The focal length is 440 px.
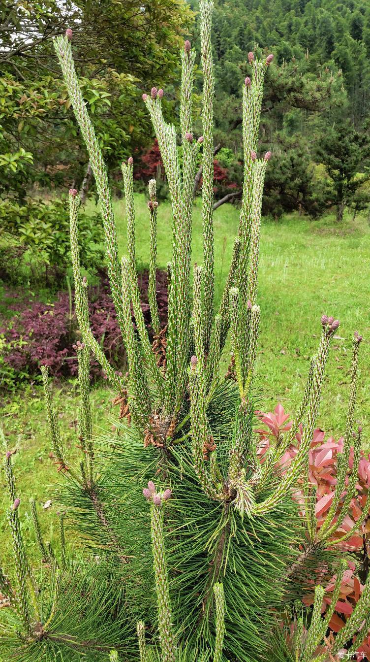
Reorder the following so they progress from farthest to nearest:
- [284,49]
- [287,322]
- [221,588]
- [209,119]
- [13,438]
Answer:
[284,49], [287,322], [13,438], [209,119], [221,588]

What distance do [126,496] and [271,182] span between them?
18.4 meters

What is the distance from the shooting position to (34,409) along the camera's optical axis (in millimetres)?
5594

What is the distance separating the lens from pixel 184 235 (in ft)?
3.55

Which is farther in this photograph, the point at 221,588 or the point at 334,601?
the point at 334,601

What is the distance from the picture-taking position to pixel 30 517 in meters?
3.71

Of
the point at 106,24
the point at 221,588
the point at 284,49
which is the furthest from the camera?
the point at 284,49

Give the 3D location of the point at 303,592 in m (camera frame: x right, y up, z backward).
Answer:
(0.40, -0.89, -1.50)

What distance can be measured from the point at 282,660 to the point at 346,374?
589cm

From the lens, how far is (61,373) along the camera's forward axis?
625 cm

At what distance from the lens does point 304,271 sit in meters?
11.8

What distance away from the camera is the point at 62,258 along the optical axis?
22.6ft

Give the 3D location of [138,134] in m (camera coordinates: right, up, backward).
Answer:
(-0.78, 3.26, -7.30)

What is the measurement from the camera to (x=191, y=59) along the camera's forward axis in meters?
1.13

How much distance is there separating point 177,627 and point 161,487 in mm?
368

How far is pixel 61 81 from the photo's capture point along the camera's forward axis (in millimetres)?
5676

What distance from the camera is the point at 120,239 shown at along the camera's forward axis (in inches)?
529

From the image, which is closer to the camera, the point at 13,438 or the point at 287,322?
the point at 13,438

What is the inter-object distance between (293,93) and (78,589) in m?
14.5

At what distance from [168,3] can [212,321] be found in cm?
669

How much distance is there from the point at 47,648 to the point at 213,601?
43 centimetres

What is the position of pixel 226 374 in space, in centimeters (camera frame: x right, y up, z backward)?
(14, -15, -150)
